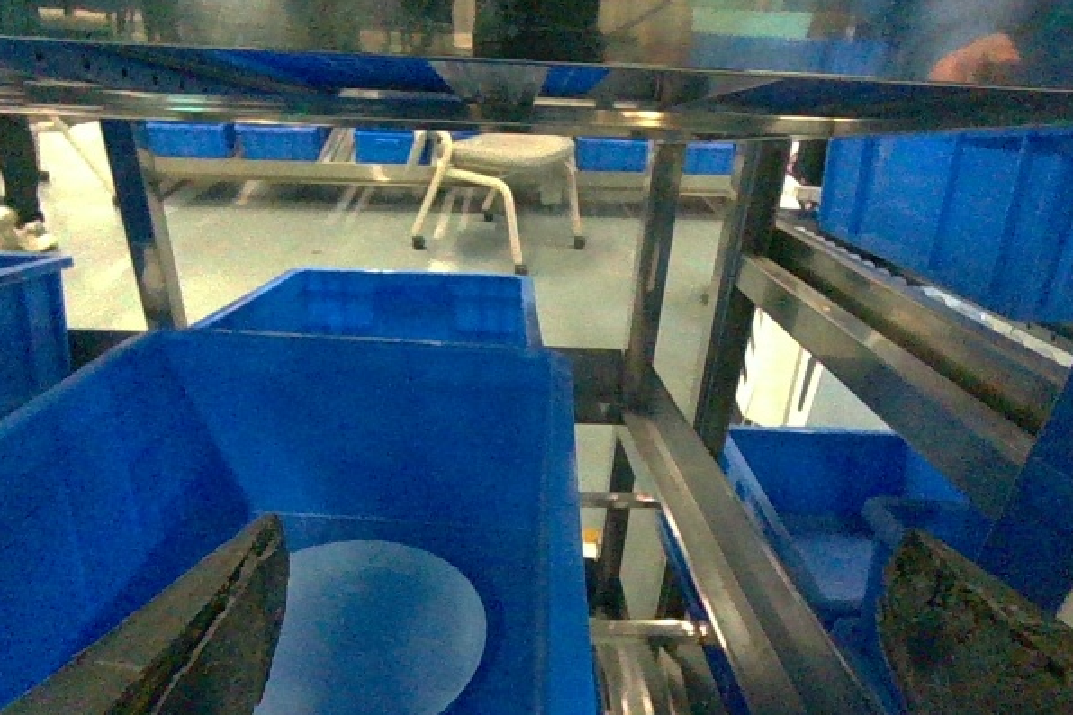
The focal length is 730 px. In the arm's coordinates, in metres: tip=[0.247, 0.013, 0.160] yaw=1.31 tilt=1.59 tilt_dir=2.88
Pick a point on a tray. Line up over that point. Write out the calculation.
Tray: pixel (373, 647)
Where the gripper would land: below the image
Gap right in the image ≈ -0.101 m
Gap up in the image ≈ 0.256 m
Image right, in the arm's axes = (cos(yaw), sin(yaw)) = (cos(1.31), sin(1.31)) = (0.258, 0.966)
Image up, in the arm's axes = (-sin(yaw), cos(yaw)) = (-0.966, 0.258)
Move = gap right × image right + gap up × image up = -0.101 × (0.258, 0.966) + 0.256 × (-0.966, 0.258) = (-0.273, -0.032) m
Goal = tip + move = (0.247, 0.013) + (-0.273, -0.032) = (-0.026, -0.019) m
Length of the move = √((-0.273)² + (-0.032)²) = 0.275 m
Lined up before moving (within 0.02 m)? 0.275 ≥ 0.02, so no
